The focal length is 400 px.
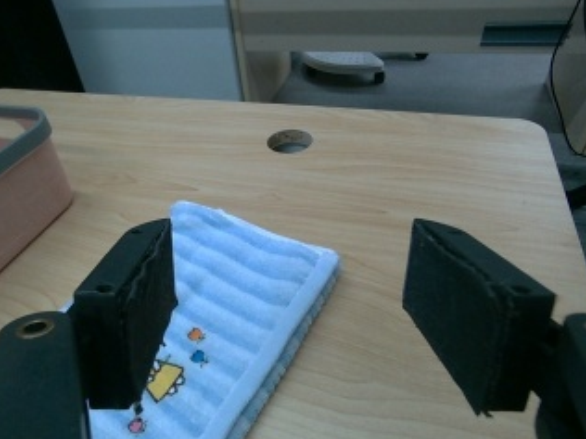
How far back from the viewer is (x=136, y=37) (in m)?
1.460

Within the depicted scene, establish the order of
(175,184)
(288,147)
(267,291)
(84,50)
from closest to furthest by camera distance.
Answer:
(267,291)
(175,184)
(288,147)
(84,50)

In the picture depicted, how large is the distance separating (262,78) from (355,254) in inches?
59.36

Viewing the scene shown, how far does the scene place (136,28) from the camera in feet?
4.712

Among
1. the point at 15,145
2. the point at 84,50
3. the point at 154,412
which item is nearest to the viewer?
the point at 154,412

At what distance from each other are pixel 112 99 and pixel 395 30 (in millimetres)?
1031

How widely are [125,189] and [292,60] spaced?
185.4 cm

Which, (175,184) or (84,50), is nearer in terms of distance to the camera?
(175,184)

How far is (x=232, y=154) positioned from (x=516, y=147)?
0.278 meters

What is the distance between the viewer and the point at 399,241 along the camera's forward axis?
1.040 ft

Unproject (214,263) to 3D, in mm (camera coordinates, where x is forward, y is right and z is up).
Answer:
(287, -57, -32)

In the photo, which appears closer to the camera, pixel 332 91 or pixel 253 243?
pixel 253 243

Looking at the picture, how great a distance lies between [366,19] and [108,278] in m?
1.417

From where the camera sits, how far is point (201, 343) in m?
0.243

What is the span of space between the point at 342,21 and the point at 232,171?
1121mm

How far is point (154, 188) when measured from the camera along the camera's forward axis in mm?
389

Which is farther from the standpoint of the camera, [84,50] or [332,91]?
[332,91]

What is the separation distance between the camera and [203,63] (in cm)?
148.2

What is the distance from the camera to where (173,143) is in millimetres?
453

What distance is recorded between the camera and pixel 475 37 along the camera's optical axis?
4.107 ft

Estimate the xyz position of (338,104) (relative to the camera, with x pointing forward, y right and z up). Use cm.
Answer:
(172.8, 18.8, 48.6)

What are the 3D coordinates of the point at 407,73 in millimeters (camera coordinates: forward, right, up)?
(1912, 521, 676)

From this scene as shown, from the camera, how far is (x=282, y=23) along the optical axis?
136.9 centimetres
